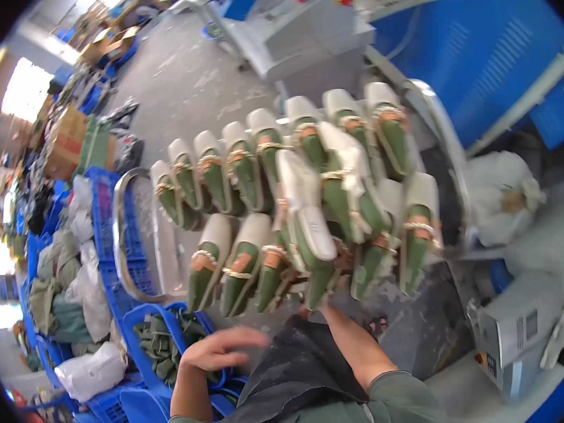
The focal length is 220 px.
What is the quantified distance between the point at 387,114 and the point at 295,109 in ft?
0.732

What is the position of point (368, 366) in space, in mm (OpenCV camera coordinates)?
(166, 306, 324)

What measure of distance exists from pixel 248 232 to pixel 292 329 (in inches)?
18.93

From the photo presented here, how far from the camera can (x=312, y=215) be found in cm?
37.0

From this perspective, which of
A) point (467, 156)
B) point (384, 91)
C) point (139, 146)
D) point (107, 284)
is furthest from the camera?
point (139, 146)

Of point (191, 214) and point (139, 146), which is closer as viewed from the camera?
point (191, 214)

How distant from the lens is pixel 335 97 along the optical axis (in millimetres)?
470

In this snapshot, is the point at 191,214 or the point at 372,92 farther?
the point at 191,214

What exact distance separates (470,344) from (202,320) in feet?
5.338

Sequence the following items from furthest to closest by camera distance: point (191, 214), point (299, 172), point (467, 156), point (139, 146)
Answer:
1. point (139, 146)
2. point (467, 156)
3. point (191, 214)
4. point (299, 172)

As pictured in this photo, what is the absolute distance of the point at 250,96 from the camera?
1366 mm

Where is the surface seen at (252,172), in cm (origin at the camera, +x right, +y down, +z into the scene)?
(-7.0, -9.2, 50.4)

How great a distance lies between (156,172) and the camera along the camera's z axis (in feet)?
1.936

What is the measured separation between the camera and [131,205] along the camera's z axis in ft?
5.163

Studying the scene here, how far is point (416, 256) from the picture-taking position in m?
0.351

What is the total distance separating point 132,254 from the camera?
1.369 metres

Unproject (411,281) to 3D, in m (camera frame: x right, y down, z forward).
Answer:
(0.248, 0.133, 0.351)

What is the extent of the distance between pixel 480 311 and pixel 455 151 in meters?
0.620

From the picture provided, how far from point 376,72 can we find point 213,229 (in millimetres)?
1484

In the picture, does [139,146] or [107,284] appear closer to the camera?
[107,284]

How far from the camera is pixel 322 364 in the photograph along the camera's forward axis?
519mm

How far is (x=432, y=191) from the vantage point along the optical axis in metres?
0.384

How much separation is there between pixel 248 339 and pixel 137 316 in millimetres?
1138
